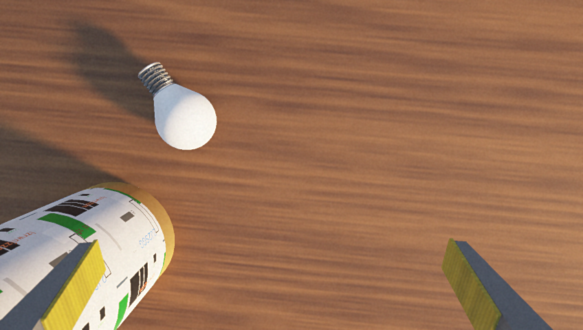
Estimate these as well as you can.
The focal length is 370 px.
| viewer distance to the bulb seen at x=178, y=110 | 18.4 cm |
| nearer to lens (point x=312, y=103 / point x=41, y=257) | point x=41, y=257 |
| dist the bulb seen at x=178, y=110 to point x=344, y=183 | 10.0 cm |
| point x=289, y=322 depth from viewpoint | 23.5 cm |
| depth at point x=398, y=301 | 22.9 cm |
